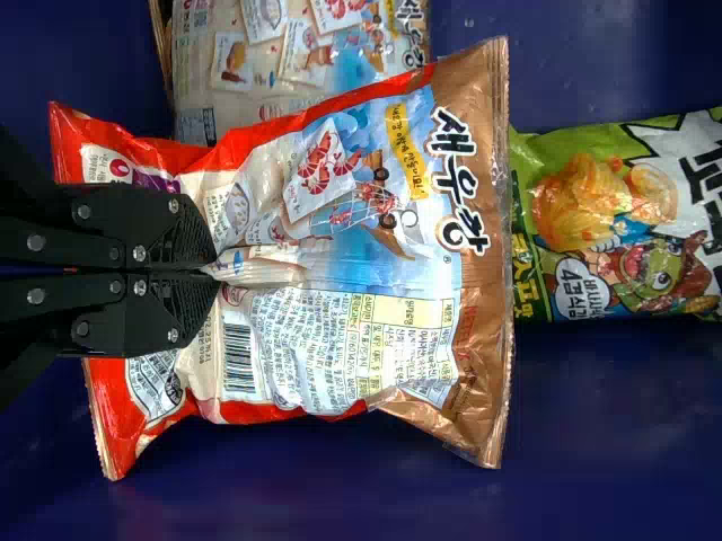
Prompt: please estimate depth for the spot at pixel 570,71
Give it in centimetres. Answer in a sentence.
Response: Along the camera's viewing axis, the spot at pixel 570,71 is 25.6 cm out.

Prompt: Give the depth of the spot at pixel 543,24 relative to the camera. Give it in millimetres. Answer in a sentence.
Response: The estimated depth of the spot at pixel 543,24 from the camera is 254 mm.

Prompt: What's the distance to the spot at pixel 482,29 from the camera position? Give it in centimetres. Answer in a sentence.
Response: The spot at pixel 482,29 sits 25.6 cm from the camera.

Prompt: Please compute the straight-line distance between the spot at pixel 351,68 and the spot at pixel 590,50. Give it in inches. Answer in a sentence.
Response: distance from the spot at pixel 351,68 to the spot at pixel 590,50 is roughly 5.9 in

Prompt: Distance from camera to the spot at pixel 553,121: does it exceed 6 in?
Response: yes

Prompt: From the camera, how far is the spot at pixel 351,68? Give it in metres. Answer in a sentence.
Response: Looking through the camera, the spot at pixel 351,68 is about 0.202 m away.

